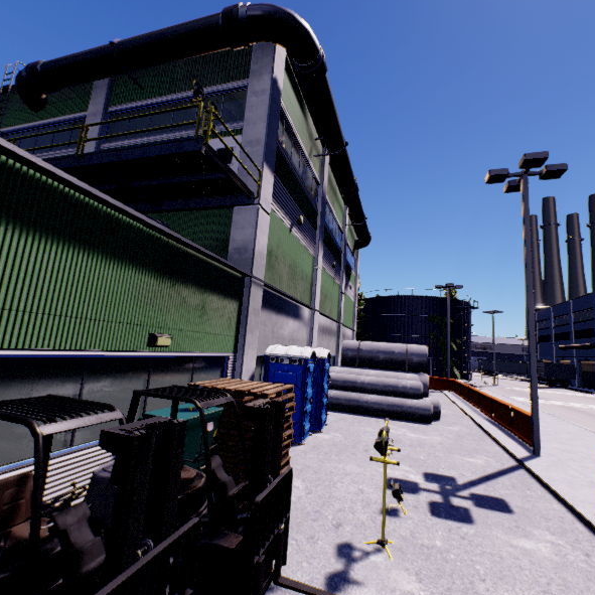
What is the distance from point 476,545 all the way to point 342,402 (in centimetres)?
1063

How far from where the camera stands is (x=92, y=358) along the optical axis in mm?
5539

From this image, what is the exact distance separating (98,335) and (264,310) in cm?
680

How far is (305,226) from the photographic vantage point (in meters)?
16.6

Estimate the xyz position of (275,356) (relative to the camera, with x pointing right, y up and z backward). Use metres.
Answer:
(-0.72, -1.96, -10.73)

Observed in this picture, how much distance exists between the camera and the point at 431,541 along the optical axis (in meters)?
5.33

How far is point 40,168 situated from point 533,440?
558 inches

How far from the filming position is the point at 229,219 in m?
11.3

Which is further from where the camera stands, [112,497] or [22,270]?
[22,270]

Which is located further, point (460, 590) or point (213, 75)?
point (213, 75)

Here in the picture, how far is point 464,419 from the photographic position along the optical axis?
1653cm

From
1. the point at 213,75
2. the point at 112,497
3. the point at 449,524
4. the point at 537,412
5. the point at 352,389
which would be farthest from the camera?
the point at 352,389

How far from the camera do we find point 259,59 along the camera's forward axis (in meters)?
11.9

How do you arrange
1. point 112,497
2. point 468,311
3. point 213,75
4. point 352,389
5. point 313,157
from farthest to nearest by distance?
point 468,311
point 313,157
point 352,389
point 213,75
point 112,497

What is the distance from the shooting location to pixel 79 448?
530cm

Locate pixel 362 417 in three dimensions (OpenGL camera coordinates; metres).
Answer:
(3.05, -5.55, -15.05)

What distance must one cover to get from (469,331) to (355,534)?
53306 mm

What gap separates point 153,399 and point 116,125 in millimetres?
13083

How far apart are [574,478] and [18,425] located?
12.1m

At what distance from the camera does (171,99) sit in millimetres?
13174

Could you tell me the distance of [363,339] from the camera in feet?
167

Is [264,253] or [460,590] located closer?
[460,590]

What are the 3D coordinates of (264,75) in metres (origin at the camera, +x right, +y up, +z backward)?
(-1.21, 8.15, -11.66)
